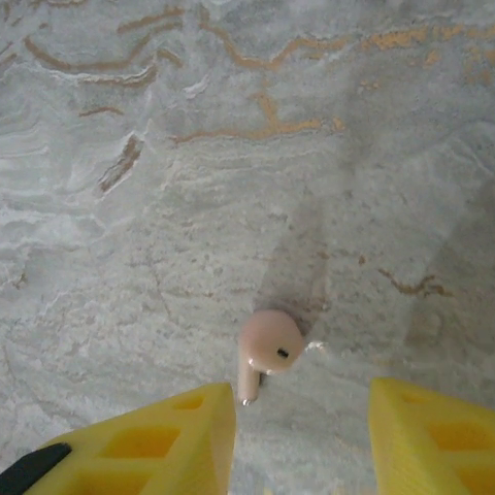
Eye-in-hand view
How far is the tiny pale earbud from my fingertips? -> roughly 1.6 centimeters
